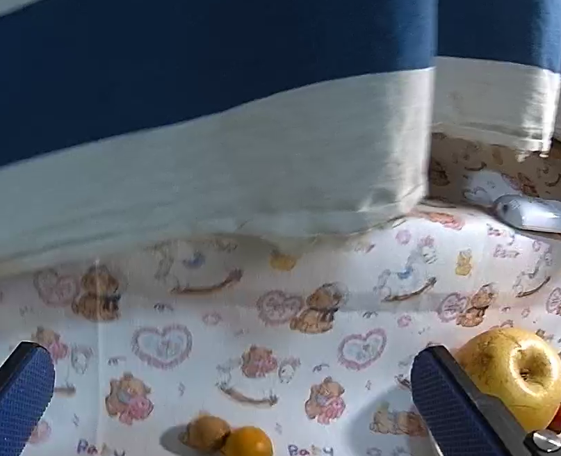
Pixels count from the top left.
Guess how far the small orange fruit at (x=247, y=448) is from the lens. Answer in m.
0.22 m
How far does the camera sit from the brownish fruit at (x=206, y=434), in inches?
9 in
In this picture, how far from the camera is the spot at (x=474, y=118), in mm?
208 mm
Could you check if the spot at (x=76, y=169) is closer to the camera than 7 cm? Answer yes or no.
no
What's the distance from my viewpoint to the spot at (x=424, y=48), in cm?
12 cm
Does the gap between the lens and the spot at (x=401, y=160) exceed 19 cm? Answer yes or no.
no
